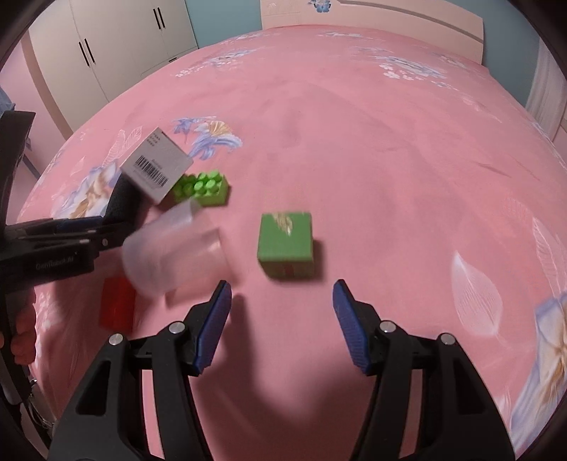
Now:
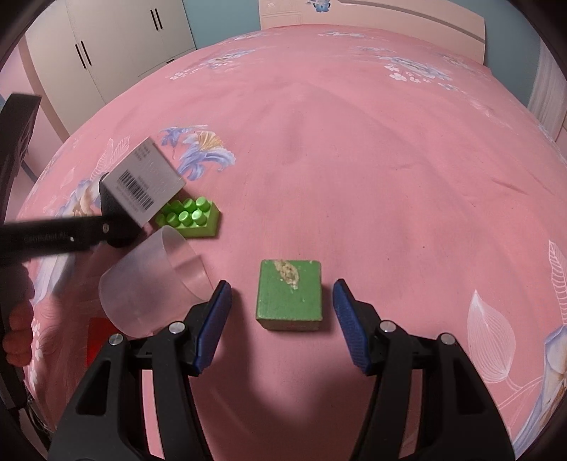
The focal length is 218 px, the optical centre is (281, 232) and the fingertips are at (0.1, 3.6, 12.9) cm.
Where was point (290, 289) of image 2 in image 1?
[285, 233]
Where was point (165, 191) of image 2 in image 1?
[178, 170]
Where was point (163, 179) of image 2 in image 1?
[176, 161]
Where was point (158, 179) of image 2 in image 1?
[171, 161]
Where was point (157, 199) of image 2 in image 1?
[171, 177]
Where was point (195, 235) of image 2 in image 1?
[209, 204]
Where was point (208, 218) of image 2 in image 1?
[220, 188]
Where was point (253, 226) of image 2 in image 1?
[257, 195]
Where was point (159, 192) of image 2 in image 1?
[173, 171]
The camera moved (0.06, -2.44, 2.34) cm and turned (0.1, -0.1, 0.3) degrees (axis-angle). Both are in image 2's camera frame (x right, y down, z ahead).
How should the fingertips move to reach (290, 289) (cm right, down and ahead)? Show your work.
In image 1: (285, 233)
Lens distortion: small
Corrected for the turn = (285, 233) rotated by (-0.1, 0.1, -0.3) degrees = (285, 233)
Disparity in y = 233 - 289 = -56 px
Pixels from centre = 233 - 232 = 1 px
Depth = (focal length * move down - pixels from centre * move ahead) / disparity = (218 * (-2.44) - 1 * 2.34) / (-56) = (-531.92 - 2.34) / (-56) = -534.26 / (-56) = 9.5 cm
Right of the camera = (x - centre x) * depth / focal length = (290 - 281) * 9.5 / 218 = 0.4 cm
Down from the camera = (y - centre y) * depth / focal length = (289 - 232) * 9.5 / 218 = 2.5 cm
Offset = (right, down, depth) - fingertips = (0.4, 2.5, 9.5) - (0.1, 3.6, 12.9) = (0.3, -1.1, -3.4) cm
Between the fingers? no
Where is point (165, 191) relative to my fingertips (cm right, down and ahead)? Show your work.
In image 1: (178, 170)
Lens distortion: too large to triangulate
Estimated depth ~ 12.6 cm
Right of the camera ~ -7.6 cm
Down from the camera ~ -2.7 cm
Offset = (right, down, depth) - fingertips = (-7.6, -2.7, 12.6) - (0.1, 3.6, 12.9) = (-7.7, -6.3, -0.3) cm
Between the fingers? no
